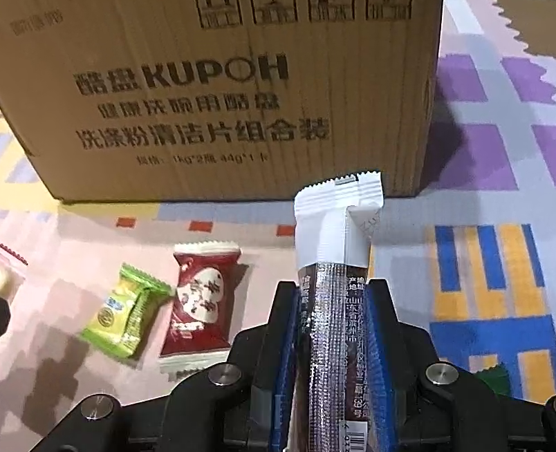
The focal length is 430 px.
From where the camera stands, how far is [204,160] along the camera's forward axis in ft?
0.710

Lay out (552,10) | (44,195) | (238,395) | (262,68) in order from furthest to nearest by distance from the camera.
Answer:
(552,10)
(44,195)
(262,68)
(238,395)

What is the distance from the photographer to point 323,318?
11.0 centimetres

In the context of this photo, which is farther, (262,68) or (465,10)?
(465,10)

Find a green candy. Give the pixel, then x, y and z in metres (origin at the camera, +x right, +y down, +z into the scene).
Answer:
[124,312], at (-0.075, 0.043, 0.196)

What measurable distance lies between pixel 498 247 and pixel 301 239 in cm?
12.7

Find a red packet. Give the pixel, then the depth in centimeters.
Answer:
(200,304), 18.6 centimeters

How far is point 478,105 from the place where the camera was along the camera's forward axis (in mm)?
271

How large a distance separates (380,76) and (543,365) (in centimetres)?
14.9

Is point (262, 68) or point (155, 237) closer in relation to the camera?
point (262, 68)

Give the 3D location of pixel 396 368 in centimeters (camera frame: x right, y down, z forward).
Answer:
(2.2, 2.8, 7.7)

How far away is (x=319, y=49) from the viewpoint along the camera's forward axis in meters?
0.157

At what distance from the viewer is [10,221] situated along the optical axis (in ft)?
0.869

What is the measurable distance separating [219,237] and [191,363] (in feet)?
0.244

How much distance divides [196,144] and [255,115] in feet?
0.121

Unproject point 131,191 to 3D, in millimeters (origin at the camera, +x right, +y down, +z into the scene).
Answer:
(-88, -19, 245)

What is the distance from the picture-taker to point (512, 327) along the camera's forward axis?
174 mm

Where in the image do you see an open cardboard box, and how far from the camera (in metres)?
[214,55], 0.164 metres

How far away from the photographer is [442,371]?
0.074 metres

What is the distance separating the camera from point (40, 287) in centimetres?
22.6
